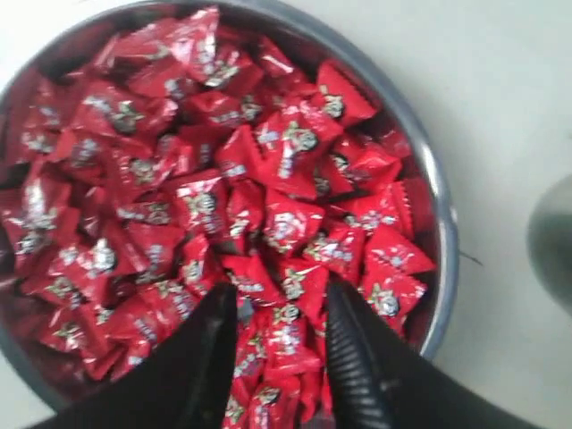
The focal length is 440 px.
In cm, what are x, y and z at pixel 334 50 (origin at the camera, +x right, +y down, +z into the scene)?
(2.0, -5.9, 17.9)

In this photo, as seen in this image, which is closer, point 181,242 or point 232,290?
point 232,290

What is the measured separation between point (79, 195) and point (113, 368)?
0.10m

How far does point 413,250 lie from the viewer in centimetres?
19.8

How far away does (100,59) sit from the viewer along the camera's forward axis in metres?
0.20

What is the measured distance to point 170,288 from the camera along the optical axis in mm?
231

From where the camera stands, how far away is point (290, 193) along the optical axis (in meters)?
0.21

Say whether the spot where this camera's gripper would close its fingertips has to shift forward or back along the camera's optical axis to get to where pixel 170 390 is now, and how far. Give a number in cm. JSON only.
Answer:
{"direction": "back", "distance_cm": 5.2}

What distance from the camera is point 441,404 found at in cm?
6.5

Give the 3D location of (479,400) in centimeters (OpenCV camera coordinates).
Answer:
(2.9, 3.1, 6.7)

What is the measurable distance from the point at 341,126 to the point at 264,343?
0.394ft

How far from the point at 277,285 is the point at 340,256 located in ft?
0.11

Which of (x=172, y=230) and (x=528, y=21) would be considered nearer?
(x=528, y=21)

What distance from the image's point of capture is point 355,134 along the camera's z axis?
0.680 ft

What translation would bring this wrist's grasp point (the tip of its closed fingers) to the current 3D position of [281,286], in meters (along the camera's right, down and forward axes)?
(-0.001, 0.014, 0.101)

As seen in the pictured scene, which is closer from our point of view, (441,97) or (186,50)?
(186,50)

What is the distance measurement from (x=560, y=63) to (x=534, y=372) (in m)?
0.16

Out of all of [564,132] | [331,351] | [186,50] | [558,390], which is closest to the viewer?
[331,351]

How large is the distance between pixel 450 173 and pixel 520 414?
13.8 cm

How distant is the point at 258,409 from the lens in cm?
22.4

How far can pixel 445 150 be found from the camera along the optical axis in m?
0.22

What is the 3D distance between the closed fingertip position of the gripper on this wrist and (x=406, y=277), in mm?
96

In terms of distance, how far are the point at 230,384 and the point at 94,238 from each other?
151 mm

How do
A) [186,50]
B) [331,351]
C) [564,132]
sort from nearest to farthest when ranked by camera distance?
1. [331,351]
2. [186,50]
3. [564,132]

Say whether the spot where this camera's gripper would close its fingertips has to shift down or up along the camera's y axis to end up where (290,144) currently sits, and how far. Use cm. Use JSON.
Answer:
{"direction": "up", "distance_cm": 5.5}

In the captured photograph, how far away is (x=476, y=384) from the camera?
23.9 centimetres

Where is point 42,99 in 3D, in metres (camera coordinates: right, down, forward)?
(-0.109, -0.044, 0.201)
